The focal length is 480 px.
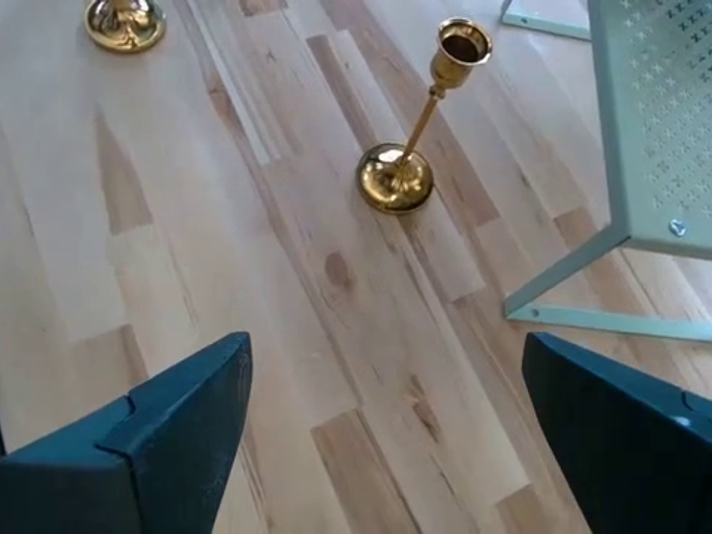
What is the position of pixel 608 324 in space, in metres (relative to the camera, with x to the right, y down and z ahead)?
(0.210, 0.048, 0.400)

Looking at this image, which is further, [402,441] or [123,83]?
[123,83]

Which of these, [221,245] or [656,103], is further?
[221,245]

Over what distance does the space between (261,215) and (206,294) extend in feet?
0.251

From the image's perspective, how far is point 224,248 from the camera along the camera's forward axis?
37.2 cm

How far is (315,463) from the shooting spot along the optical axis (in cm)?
33.1

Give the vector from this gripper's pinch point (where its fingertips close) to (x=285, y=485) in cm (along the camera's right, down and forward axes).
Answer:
(-5.7, 12.9, 21.4)

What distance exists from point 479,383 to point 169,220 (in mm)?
271

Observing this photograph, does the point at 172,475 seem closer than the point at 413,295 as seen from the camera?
Yes

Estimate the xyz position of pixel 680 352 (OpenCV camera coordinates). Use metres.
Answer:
(0.273, 0.072, 0.404)

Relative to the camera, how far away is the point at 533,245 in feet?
1.366

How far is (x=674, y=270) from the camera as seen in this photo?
0.430m

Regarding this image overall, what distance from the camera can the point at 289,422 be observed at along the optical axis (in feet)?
1.108

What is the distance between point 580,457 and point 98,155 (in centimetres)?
40.5

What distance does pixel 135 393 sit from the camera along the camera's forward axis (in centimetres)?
7.4

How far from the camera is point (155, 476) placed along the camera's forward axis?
2.47 inches

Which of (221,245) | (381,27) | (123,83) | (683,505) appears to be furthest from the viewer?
(381,27)

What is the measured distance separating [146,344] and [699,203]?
35.9cm

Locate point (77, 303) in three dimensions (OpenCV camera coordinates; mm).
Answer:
(-200, 26, 341)

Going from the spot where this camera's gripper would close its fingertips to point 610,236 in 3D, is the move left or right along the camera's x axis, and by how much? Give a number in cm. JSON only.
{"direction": "right", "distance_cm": 13.2}

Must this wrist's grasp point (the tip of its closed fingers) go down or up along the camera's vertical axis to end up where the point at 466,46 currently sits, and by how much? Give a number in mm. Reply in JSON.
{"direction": "up", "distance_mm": 144}

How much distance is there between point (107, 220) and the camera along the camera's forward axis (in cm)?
36.5

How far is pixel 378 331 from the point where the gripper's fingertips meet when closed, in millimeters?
262

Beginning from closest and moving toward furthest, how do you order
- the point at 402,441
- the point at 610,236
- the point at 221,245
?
1. the point at 610,236
2. the point at 402,441
3. the point at 221,245

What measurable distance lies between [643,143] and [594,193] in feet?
0.593

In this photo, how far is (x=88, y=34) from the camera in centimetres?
41.6
